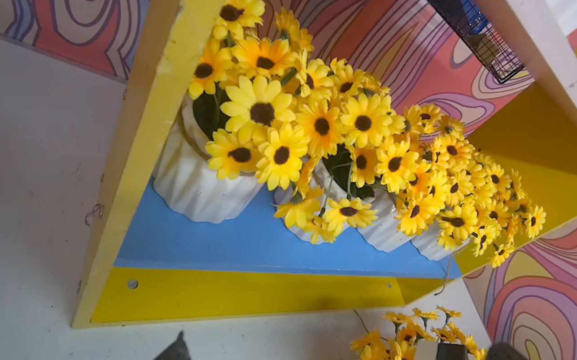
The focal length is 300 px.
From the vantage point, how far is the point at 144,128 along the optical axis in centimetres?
14.7

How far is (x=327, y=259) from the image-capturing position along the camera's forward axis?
0.336 meters

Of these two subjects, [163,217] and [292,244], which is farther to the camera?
[292,244]

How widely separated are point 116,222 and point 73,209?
0.749 feet

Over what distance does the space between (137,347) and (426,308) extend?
20.72 inches

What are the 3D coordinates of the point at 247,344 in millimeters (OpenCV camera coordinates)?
(-48, 194, 386)

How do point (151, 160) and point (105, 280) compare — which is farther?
point (105, 280)

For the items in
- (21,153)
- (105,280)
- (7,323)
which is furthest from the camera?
(21,153)

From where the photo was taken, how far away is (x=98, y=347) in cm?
31.9

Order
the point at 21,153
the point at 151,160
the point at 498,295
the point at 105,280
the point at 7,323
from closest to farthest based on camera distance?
the point at 151,160
the point at 105,280
the point at 7,323
the point at 21,153
the point at 498,295

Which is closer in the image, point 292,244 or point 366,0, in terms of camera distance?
point 292,244

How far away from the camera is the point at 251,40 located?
19.8cm

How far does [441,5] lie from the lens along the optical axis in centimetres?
34.9

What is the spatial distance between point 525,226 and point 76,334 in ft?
1.756

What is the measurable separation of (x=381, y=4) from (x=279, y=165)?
47.0 centimetres

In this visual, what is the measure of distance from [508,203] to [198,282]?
0.421 meters

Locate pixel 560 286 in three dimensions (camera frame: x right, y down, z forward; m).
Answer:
(0.640, 0.237, 0.609)

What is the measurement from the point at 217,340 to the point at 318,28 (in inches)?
19.10

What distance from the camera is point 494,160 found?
1.524 feet

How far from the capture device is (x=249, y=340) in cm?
39.0

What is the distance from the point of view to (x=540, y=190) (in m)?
0.396

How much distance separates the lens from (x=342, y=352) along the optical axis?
1.448ft

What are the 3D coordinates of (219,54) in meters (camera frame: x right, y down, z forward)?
(-0.039, -0.070, 0.191)
